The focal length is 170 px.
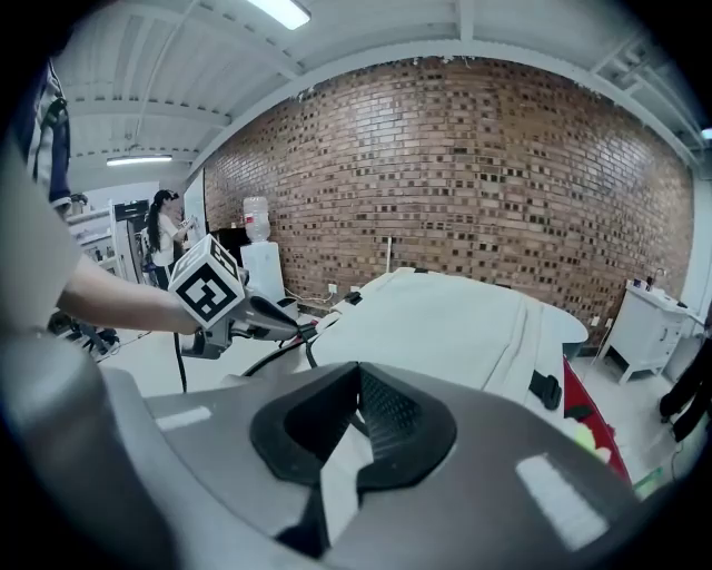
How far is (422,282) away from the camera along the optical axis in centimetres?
31.4

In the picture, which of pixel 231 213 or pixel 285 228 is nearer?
pixel 285 228

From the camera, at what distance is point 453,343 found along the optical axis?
0.596 ft

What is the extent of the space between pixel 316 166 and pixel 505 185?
1.466 metres

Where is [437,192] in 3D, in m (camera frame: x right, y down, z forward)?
(0.533, -0.611, 1.013)

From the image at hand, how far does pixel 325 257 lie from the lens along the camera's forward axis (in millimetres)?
1533

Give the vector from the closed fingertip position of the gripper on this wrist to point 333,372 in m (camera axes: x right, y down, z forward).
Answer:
(-0.009, 0.001, -0.015)

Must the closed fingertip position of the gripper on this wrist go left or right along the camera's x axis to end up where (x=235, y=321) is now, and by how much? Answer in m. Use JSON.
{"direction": "left", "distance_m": 0.152}

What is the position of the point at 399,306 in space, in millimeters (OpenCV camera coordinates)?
(66, 43, 272)

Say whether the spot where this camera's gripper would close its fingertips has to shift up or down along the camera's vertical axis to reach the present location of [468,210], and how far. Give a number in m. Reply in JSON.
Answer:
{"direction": "up", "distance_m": 0.527}

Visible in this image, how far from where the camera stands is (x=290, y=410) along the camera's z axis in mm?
54

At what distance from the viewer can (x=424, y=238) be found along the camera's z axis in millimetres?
1151

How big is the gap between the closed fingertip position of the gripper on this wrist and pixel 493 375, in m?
0.156

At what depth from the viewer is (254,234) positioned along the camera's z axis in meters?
1.418

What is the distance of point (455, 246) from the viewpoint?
1082mm

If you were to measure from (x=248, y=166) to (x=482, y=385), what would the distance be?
2528mm

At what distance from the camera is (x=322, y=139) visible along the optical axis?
1.173 m

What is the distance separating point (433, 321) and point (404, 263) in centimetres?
109.1

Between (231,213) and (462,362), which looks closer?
(462,362)

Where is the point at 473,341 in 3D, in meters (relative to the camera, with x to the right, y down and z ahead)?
(0.137, 0.073, 0.175)

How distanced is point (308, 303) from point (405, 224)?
127.6cm

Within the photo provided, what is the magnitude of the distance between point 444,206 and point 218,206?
9.929 feet

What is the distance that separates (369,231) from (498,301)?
117.0cm

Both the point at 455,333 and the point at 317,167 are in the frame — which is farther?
the point at 317,167

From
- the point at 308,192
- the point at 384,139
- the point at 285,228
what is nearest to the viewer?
the point at 384,139

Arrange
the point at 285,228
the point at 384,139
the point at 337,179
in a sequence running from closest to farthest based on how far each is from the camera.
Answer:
1. the point at 384,139
2. the point at 337,179
3. the point at 285,228

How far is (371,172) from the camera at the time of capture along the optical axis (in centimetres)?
113.3
